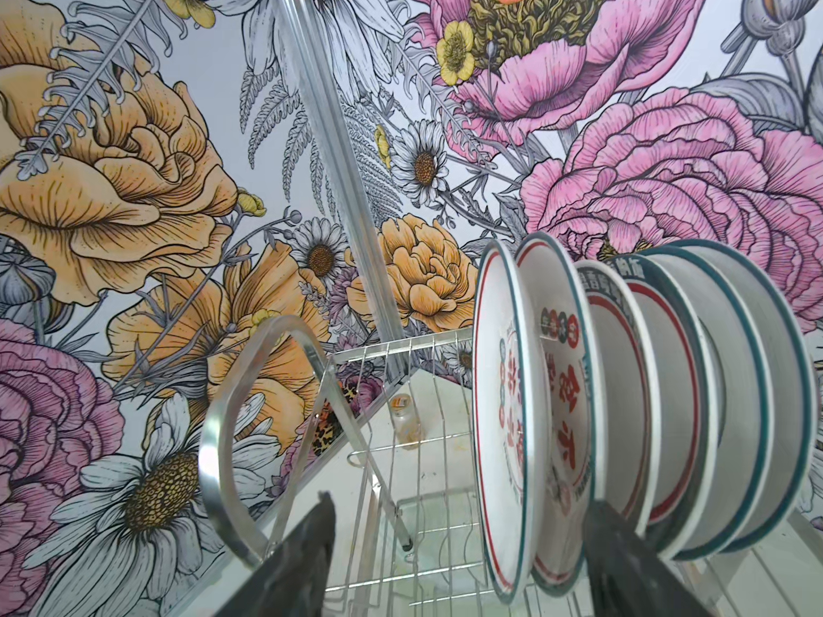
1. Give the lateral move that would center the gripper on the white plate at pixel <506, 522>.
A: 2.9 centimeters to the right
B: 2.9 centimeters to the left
A
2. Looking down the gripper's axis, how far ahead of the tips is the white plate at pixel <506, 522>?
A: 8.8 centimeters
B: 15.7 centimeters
A
